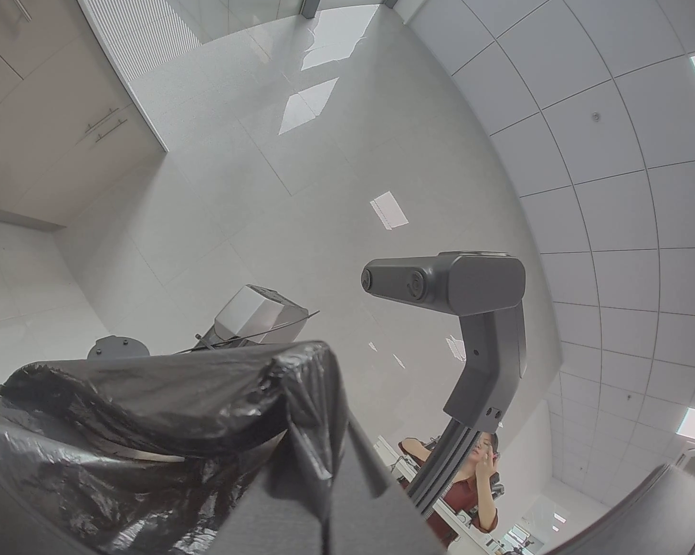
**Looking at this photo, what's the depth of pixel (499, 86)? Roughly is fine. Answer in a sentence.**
The image puts pixel (499, 86) at a depth of 1.4 meters.

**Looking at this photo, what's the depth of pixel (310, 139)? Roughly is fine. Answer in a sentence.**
The image puts pixel (310, 139) at a depth of 1.2 meters.

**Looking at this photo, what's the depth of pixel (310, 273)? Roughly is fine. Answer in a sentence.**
The image puts pixel (310, 273) at a depth of 1.3 meters.

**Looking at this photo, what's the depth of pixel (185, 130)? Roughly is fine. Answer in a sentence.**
The image puts pixel (185, 130) at a depth of 1.0 meters.

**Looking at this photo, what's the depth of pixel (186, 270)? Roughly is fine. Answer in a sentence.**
The image puts pixel (186, 270) at a depth of 1.0 meters.

